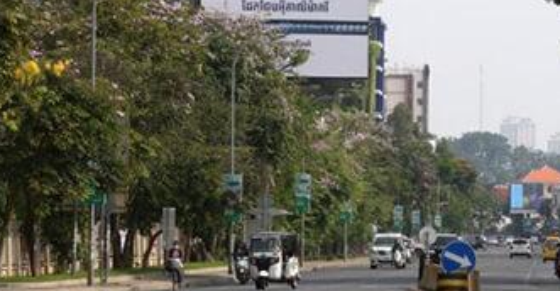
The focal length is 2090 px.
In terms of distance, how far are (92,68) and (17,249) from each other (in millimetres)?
18524

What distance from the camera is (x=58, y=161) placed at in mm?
61940

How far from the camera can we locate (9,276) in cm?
7038

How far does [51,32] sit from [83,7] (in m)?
5.49

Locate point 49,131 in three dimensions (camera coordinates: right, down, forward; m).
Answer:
(-6.73, -0.42, 61.21)

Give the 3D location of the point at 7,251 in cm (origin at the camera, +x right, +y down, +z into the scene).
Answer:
(-991, 385, 7610)

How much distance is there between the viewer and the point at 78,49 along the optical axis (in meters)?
69.3

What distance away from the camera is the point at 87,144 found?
203ft

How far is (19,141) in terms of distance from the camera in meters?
61.4

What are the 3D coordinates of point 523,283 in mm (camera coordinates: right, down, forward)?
(8118, 4594, 69321)

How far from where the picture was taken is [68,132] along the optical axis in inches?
2411

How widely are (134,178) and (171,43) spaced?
1162 centimetres

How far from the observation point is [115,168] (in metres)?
64.7

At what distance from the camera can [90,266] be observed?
60383mm

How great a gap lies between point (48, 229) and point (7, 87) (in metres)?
26.5

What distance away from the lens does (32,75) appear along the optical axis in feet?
191
